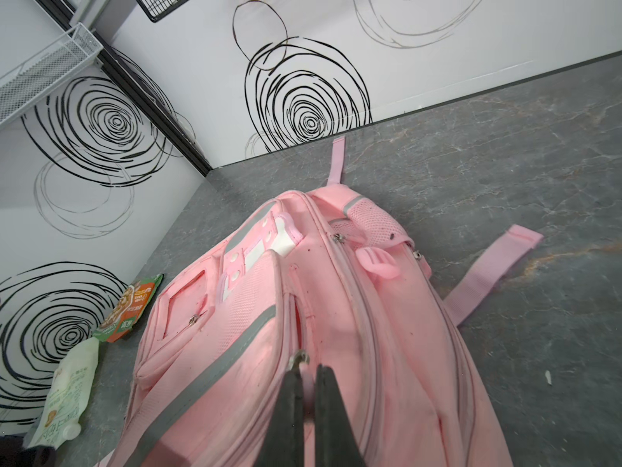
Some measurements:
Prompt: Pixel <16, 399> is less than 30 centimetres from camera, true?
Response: no

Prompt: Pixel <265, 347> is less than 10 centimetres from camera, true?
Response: no

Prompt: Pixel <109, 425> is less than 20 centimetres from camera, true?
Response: no

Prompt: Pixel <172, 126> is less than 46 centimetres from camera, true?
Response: no

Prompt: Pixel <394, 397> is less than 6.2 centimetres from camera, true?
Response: no

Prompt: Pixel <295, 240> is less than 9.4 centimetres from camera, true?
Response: no

